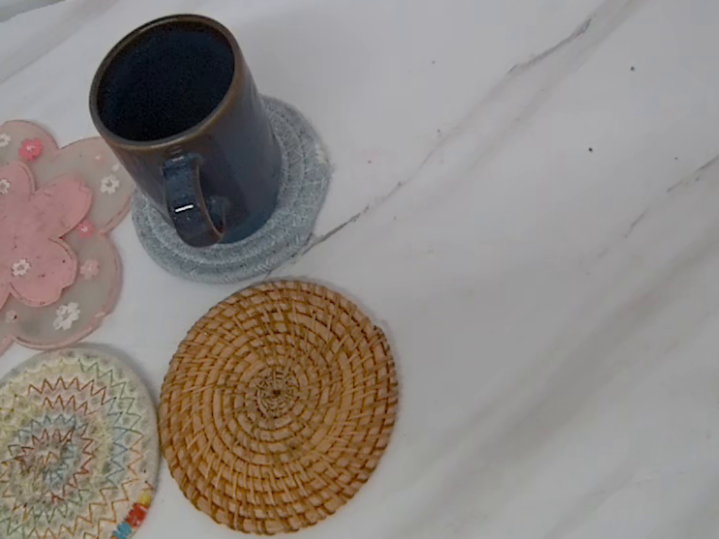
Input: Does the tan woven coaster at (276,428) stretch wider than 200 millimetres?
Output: No.
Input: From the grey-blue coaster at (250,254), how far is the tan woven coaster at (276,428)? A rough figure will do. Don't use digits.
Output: Eighty-two millimetres.
